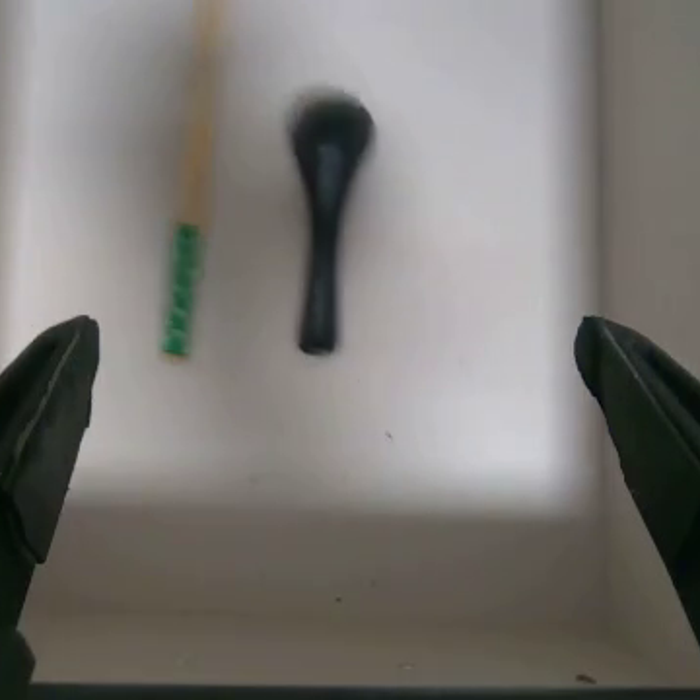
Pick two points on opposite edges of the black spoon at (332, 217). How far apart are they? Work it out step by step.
Actual span ~ 12.6 cm
Endpoints: (332, 96), (332, 349)
Span in pixels = 349 - 96 = 253 px
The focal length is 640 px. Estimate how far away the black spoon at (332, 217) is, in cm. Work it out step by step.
Distance from the camera = focal length * actual span / span in pixels = 640 * 12.6 / 253 = 31.9 cm
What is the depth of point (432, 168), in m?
0.326
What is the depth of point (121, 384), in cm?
33.5
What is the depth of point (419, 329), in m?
0.332
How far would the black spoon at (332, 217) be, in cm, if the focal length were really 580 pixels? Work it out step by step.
Distance from the camera = focal length * actual span / span in pixels = 580 * 12.6 / 253 = 28.9 cm
